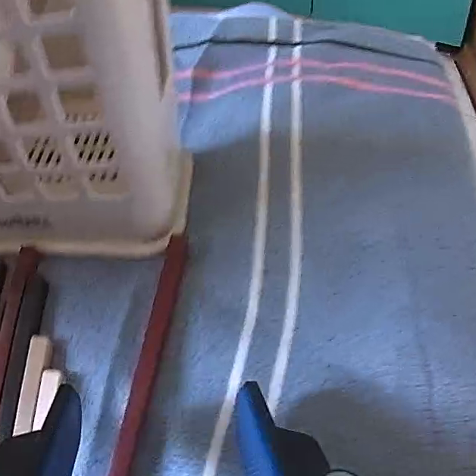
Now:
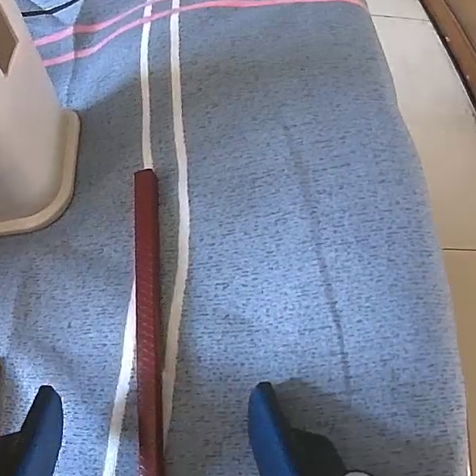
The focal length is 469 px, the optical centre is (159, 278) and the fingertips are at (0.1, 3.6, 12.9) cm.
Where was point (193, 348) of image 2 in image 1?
[295, 392]
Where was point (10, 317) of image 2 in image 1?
[112, 338]
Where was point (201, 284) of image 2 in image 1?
[307, 335]
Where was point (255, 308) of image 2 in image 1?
[355, 361]
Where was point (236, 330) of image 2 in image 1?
[336, 379]
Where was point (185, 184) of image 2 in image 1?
[298, 241]
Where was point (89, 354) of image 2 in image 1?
[195, 386]
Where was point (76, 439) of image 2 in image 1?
[171, 464]
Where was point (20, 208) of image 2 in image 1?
[134, 234]
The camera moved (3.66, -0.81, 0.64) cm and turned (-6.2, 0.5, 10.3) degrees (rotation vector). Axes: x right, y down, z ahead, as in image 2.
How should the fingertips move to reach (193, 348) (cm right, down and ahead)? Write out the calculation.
Match in image 1: (295, 392)
Lens distortion: too large to triangulate
Depth by eye ~ 13.4 cm
Right of the camera = (x - centre x) * depth / focal length = (193 - 159) * 13.4 / 469 = 1.0 cm
Down from the camera = (y - centre y) * depth / focal length = (348 - 278) * 13.4 / 469 = 2.0 cm
Offset = (right, down, depth) - fingertips = (1.0, 2.0, 13.4) - (0.1, 3.6, 12.9) = (0.9, -1.6, 0.5) cm
Would the fingertips close on that exact spot? maybe
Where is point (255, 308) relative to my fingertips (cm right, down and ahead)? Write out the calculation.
Match in image 1: (355, 361)
Lens distortion: too large to triangulate
Depth by eye ~ 13.3 cm
Right of the camera = (x - centre x) * depth / focal length = (255 - 159) * 13.3 / 469 = 2.7 cm
Down from the camera = (y - centre y) * depth / focal length = (308 - 278) * 13.3 / 469 = 0.9 cm
Offset = (right, down, depth) - fingertips = (2.7, 0.9, 13.3) - (0.1, 3.6, 12.9) = (2.6, -2.7, 0.4) cm
Would the fingertips close on that exact spot? no
